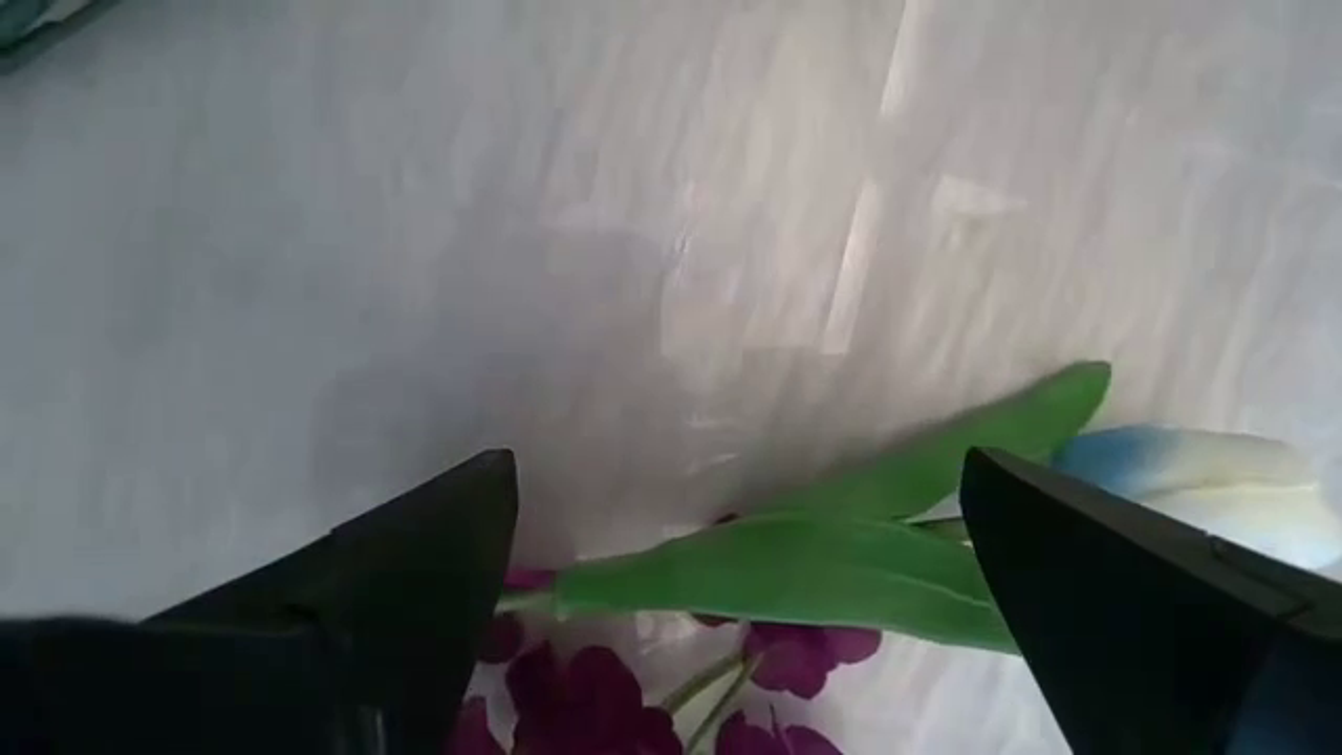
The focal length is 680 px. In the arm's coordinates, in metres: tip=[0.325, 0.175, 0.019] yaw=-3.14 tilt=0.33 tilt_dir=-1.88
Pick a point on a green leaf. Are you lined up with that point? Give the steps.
Green leaf: pixel (841, 565)
Going straight down, the gripper lands at: (713, 468)
Offset right in the image ~ 0.018 m
Offset up in the image ~ -0.012 m
Image right, in the arm's axes = (cos(yaw), sin(yaw)) = (cos(-3.14), sin(-3.14)) = (-1.000, -0.002)
Image up, in the arm's axes = (-sin(yaw), cos(yaw)) = (0.002, -1.000)
Move = offset right * image right + offset up * image up = 0.018 * (-1.000, -0.002) + (-0.012) * (0.002, -1.000) = (-0.018, 0.012) m
Goal = tip + move = (0.325, 0.175) + (-0.018, 0.012) = (0.307, 0.187) m
Length of the move = sqrt((-0.018)**2 + 0.012**2) = 0.022 m
Lined up (within 0.02 m)? 0.022 >= 0.02, so no
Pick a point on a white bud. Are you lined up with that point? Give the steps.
White bud: pixel (1196, 472)
Going straight down, the gripper lands at: (713, 468)
Offset right in the image ~ 0.083 m
Offset up in the image ~ 0.002 m
Image right, in the arm's axes = (cos(yaw), sin(yaw)) = (cos(-3.14), sin(-3.14)) = (-1.000, -0.002)
Image up, in the arm's axes = (-sin(yaw), cos(yaw)) = (0.002, -1.000)
Move = offset right * image right + offset up * image up = 0.083 * (-1.000, -0.002) + 0.002 * (0.002, -1.000) = (-0.083, -0.002) m
Goal = tip + move = (0.325, 0.175) + (-0.083, -0.002) = (0.242, 0.173) m
Length of the move = sqrt((-0.083)**2 + (-0.002)**2) = 0.083 m
Lined up (within 0.02 m)? 0.083 >= 0.02, so no
